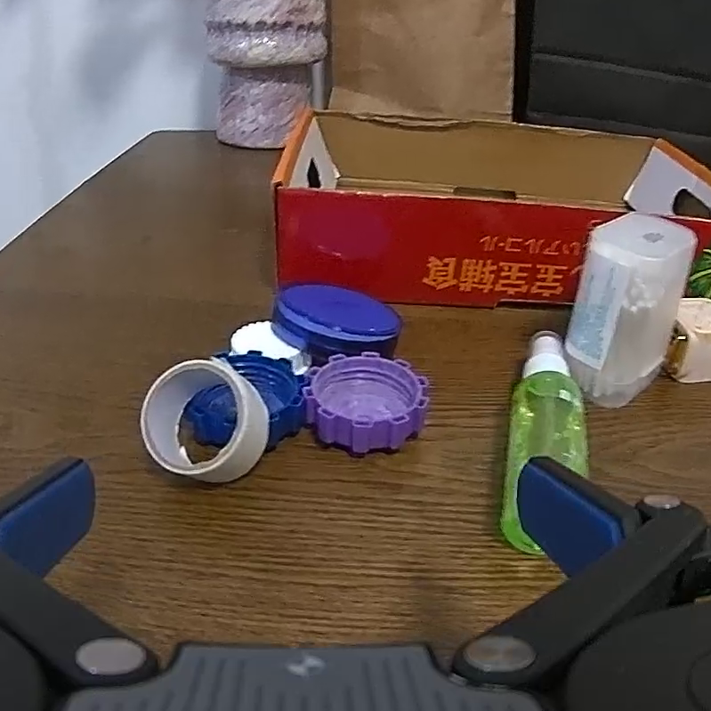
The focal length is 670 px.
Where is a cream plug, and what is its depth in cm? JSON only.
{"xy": [710, 341], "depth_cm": 30.6}
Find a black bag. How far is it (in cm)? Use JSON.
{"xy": [634, 18], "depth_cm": 59.1}
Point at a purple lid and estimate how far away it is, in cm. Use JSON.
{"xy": [366, 399], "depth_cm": 28.4}
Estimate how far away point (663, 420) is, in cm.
29.2
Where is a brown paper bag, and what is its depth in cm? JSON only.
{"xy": [421, 18], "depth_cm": 66.6}
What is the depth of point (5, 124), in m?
0.846
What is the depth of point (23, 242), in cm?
47.3
